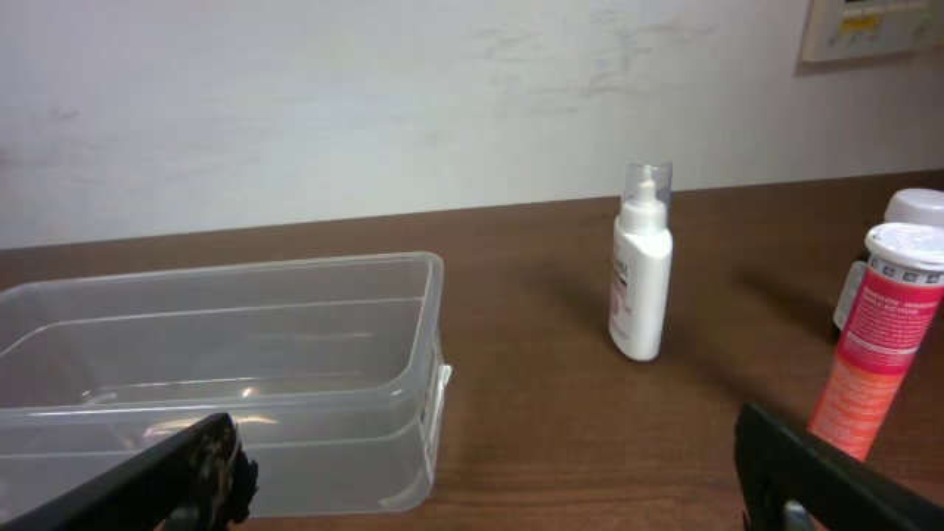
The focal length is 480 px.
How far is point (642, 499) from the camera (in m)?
0.258
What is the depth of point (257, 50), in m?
0.548
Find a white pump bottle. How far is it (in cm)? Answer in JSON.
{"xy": [640, 233], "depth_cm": 30.6}
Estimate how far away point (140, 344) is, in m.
0.358
